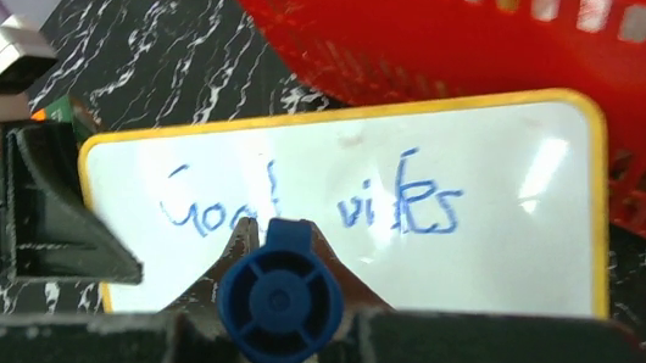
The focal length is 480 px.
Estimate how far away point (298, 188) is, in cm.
26.7
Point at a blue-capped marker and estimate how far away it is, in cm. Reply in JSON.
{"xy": [280, 306], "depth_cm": 7.0}
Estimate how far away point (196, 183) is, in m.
0.289
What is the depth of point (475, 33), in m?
0.230
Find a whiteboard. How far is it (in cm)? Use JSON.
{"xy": [462, 204], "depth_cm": 23.8}
